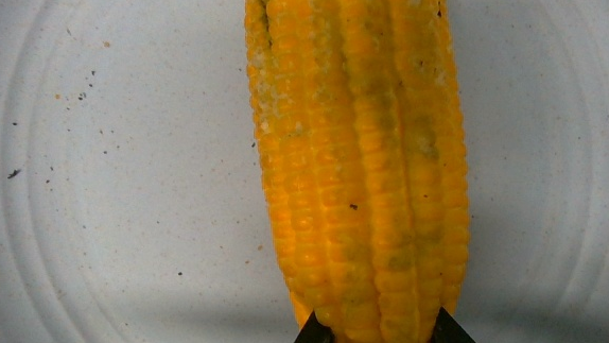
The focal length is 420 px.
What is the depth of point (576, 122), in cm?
12.5
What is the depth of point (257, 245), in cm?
13.2
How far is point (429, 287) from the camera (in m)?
0.085
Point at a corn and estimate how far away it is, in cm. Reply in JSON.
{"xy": [359, 135], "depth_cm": 8.1}
